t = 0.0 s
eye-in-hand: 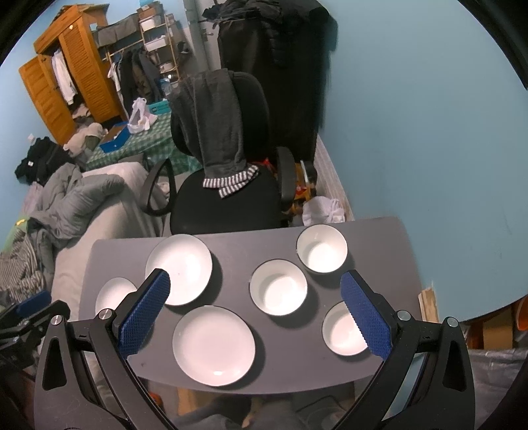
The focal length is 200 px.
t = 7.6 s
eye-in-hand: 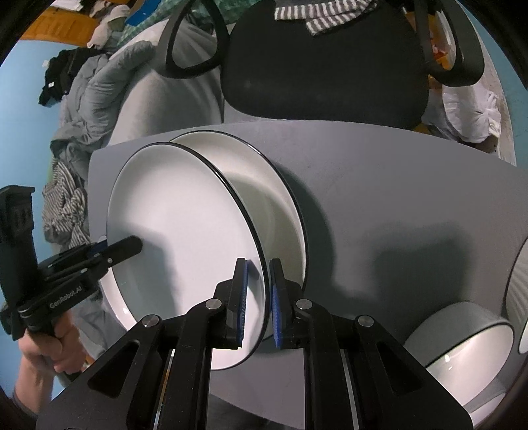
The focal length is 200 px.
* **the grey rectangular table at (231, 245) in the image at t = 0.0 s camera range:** 473 mm
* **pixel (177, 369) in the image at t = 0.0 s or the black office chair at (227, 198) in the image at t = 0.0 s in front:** pixel (177, 369) in the image at t = 0.0 s
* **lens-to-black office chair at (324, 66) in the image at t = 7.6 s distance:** 295 mm
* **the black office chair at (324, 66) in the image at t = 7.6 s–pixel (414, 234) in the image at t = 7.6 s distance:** 352 mm
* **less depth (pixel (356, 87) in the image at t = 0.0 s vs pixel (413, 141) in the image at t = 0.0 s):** pixel (413, 141) in the image at t = 0.0 s
